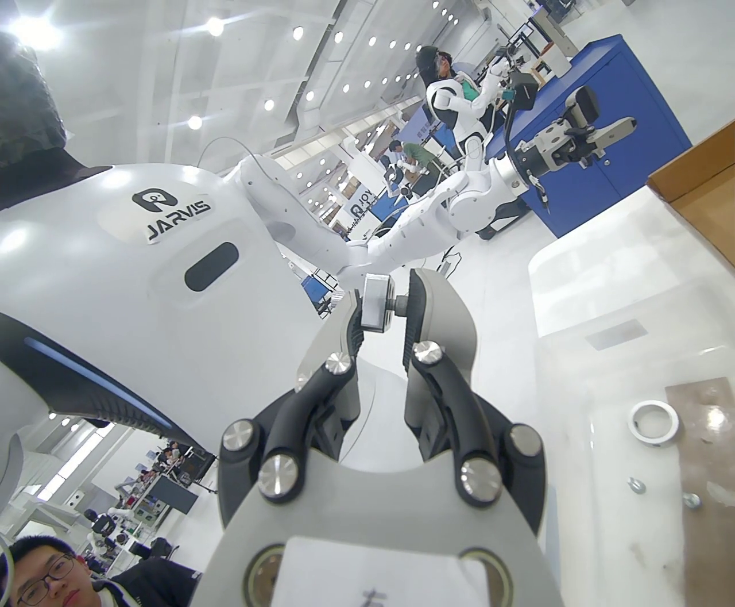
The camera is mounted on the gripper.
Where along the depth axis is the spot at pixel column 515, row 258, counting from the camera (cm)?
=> approximately 242.4cm
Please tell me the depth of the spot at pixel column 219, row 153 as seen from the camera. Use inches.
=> approximately 175.2in
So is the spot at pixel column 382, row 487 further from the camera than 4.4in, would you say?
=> no
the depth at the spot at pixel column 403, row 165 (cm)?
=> approximately 395.5cm
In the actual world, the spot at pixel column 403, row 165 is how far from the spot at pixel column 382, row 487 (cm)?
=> approximately 433.1cm
